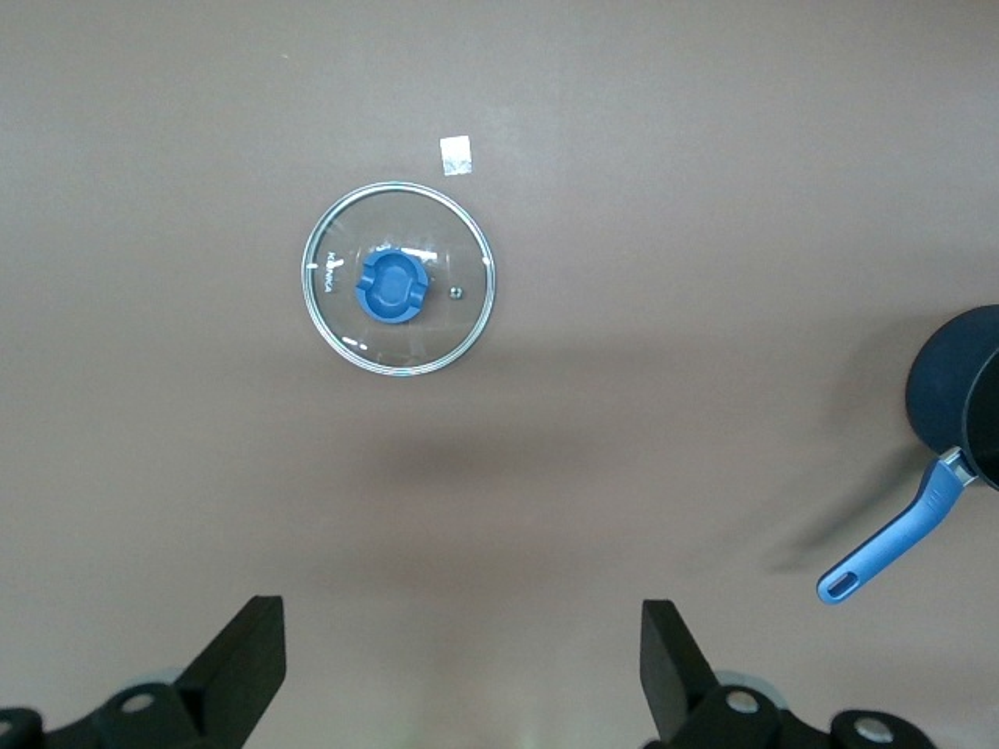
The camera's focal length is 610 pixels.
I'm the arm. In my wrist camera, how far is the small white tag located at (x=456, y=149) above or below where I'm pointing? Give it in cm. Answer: 23.0 cm up.
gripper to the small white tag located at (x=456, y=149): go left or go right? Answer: Left.
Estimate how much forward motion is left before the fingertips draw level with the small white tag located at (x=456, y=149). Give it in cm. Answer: Roughly 37.8 cm.
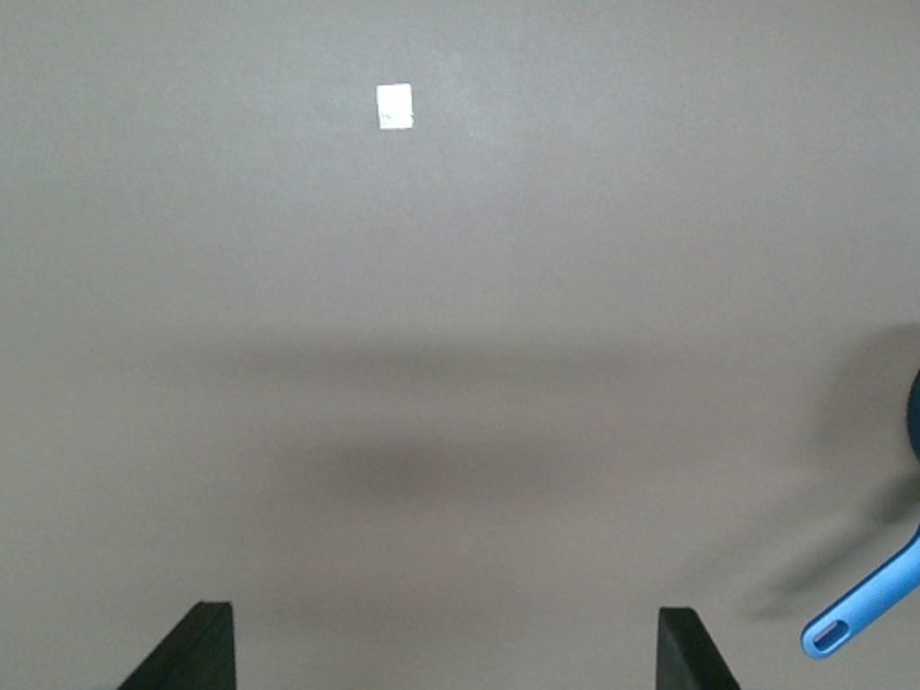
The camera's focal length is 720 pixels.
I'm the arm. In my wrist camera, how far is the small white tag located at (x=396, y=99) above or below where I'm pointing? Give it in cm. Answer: 21.0 cm up.
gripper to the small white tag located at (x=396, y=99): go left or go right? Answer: Left.
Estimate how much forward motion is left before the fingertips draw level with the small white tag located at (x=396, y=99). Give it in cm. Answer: Roughly 37.7 cm.
